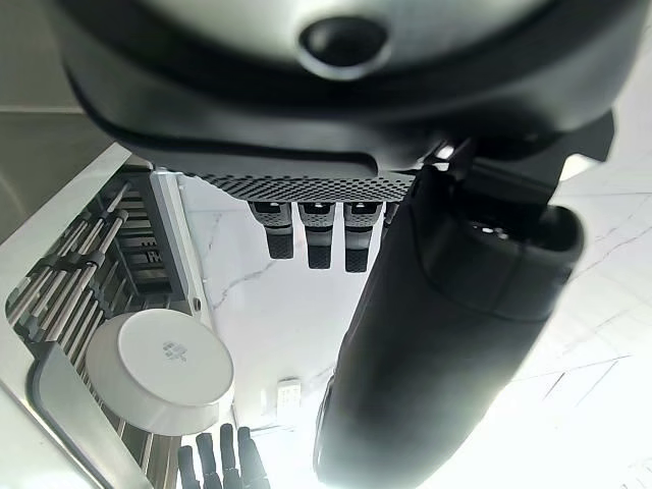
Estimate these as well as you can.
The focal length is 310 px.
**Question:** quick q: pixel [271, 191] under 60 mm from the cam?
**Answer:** no

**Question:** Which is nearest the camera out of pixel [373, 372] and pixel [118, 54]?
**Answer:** pixel [118, 54]

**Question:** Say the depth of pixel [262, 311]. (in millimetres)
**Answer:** 736 mm

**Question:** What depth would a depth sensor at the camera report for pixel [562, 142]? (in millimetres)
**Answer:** 51 mm

